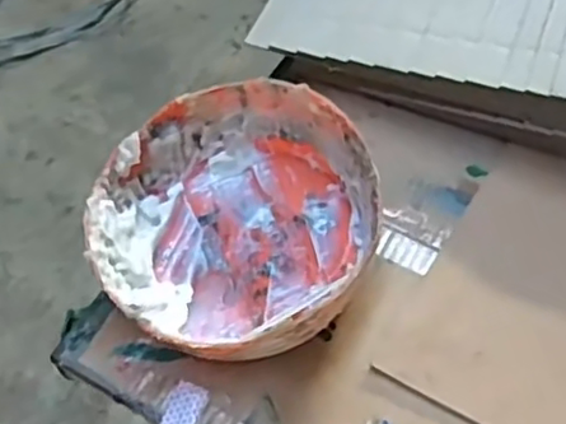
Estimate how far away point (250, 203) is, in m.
0.448
